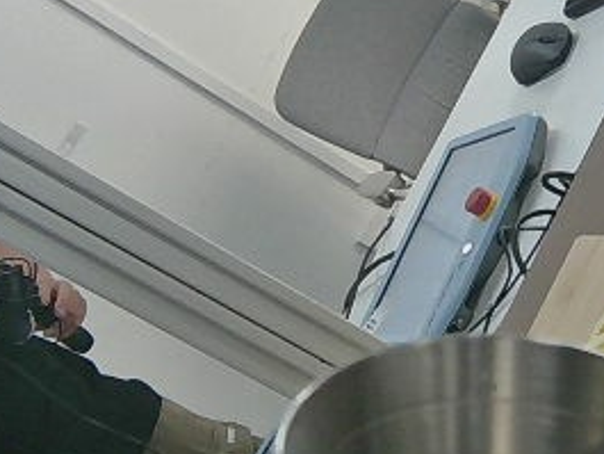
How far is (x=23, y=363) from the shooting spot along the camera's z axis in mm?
1623

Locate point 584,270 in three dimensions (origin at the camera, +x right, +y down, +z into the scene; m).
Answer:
(0.169, 0.026, 0.623)

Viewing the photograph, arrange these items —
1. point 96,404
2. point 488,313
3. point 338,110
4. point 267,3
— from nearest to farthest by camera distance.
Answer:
point 488,313, point 96,404, point 338,110, point 267,3

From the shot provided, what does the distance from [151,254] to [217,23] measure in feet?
6.494

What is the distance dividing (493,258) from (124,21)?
1662 millimetres

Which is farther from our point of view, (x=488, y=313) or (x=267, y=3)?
(x=267, y=3)

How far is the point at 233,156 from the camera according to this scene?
8.403 ft

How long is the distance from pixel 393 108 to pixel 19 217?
161.7cm

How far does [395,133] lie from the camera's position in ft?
7.095

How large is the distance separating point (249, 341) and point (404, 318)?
0.471 m

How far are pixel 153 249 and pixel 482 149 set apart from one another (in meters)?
0.603

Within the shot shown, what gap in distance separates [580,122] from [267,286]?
0.503 m

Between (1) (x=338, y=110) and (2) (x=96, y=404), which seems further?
(1) (x=338, y=110)

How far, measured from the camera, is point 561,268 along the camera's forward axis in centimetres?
65.0

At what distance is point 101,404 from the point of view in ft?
5.424

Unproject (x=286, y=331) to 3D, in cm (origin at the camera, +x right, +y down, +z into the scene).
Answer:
(-0.9, 6.5, 65.8)

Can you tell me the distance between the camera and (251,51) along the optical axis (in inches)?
101.23

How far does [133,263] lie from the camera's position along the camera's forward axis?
63.8 centimetres

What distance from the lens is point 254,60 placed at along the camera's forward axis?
2572 mm

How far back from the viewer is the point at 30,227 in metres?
0.627

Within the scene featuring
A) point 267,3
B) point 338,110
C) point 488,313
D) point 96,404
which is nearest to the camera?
point 488,313

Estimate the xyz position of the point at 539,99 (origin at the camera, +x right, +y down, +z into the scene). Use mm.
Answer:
(267, -144, 1175)

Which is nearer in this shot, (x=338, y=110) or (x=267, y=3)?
(x=338, y=110)
